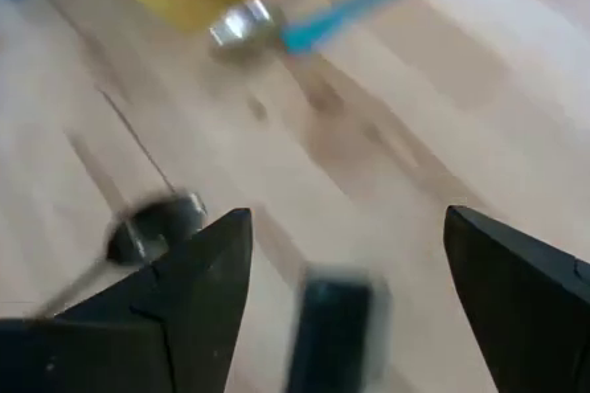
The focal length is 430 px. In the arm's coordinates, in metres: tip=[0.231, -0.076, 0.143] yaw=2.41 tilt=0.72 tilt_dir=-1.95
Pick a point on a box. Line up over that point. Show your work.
Box: at (336, 318)
Going straight down, the gripper lands at: (410, 266)
Error right in the picture ≈ -0.023 m
Error up in the picture ≈ -0.025 m
Picture right, in the arm's axes = (cos(yaw), sin(yaw)) = (cos(2.41), sin(2.41)) = (-0.744, 0.668)
Picture up, in the arm's axes = (-sin(yaw), cos(yaw)) = (-0.668, -0.744)
Move = error right × picture right + error up × picture up = -0.023 × (-0.744, 0.668) + (-0.025) × (-0.668, -0.744) = (0.034, 0.003) m
Target = tip + move = (0.231, -0.076) + (0.034, 0.003) = (0.265, -0.073) m
Length of the move = √(0.034² + 0.003²) = 0.034 m
Already lined up (within 0.02 m)? 0.034 ≥ 0.02, so no
